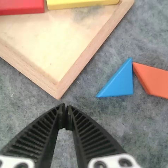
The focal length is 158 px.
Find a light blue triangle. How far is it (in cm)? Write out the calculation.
Location: (119, 84)
Edges: (112, 76), (133, 93)
Apparent span = √((133 − 112)² + (93 − 76)²) = 27 px
Real span ≈ 2.4 cm
Depth = focal length × real span / apparent span = 158 × 2.4 / 27 = 14.0 cm
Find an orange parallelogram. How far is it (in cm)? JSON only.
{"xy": [159, 82], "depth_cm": 15.0}
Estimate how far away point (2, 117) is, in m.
0.15
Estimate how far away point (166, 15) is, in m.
0.17
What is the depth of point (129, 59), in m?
0.15
